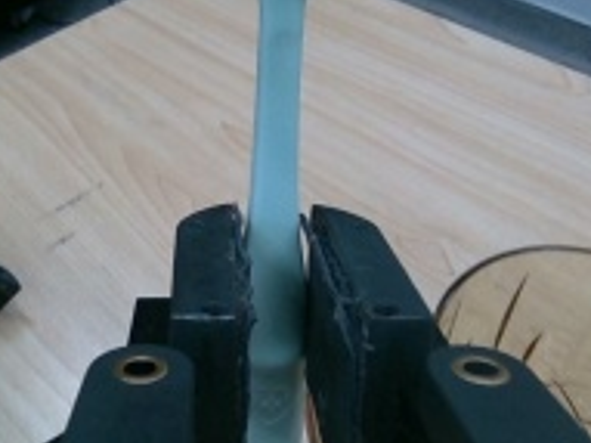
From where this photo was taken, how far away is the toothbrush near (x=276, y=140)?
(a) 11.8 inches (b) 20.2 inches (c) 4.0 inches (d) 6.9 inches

c

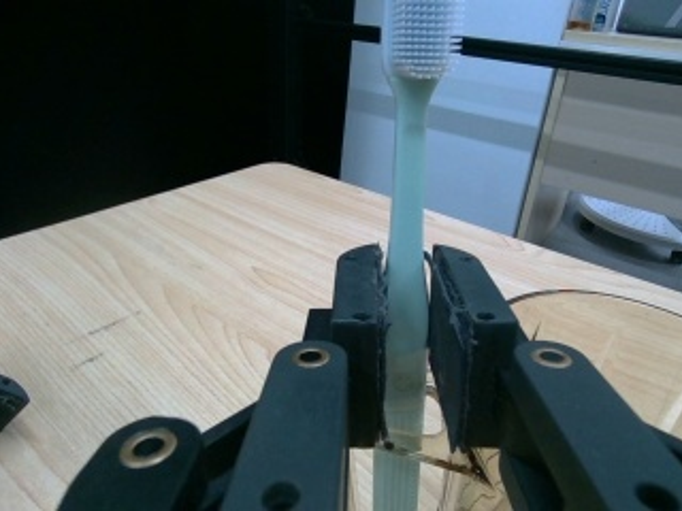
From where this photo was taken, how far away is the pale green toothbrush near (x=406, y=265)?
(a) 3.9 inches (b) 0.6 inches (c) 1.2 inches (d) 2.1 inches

a

